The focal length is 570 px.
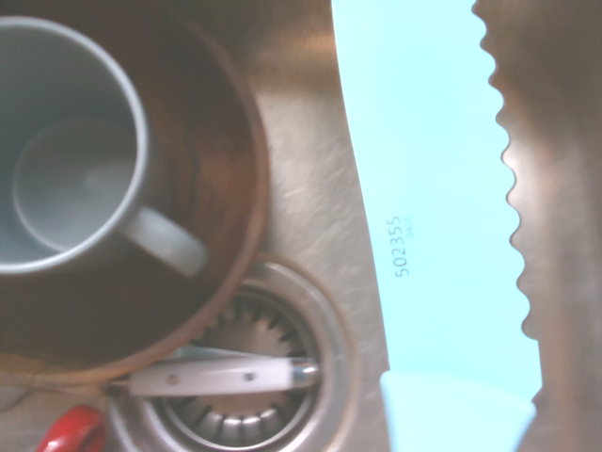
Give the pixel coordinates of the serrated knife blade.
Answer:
[432, 188]

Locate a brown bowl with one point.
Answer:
[227,188]

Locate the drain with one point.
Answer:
(252, 337)

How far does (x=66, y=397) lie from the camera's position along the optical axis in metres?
0.294

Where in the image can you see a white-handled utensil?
(216, 376)
